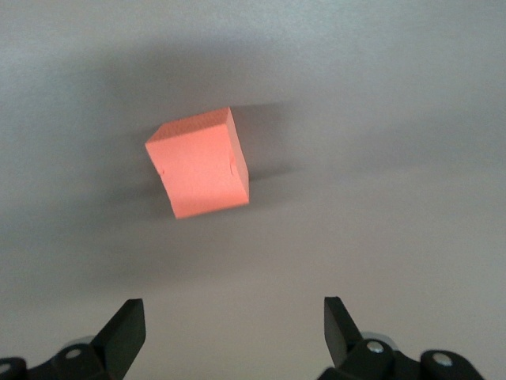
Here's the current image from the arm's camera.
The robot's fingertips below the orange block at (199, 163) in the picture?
Yes.
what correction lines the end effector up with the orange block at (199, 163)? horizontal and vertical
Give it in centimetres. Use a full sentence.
In the wrist camera view, aligning the jaws with the orange block at (199, 163) takes a move of 2.9 cm to the left and 7.2 cm up.
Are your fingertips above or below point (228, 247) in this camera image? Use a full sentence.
The fingertips appear below point (228, 247) in the camera image.
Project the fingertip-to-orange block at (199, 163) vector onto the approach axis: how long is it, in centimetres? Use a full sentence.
The along-axis distance from the fingertips to the orange block at (199, 163) works out to 7.2 cm.
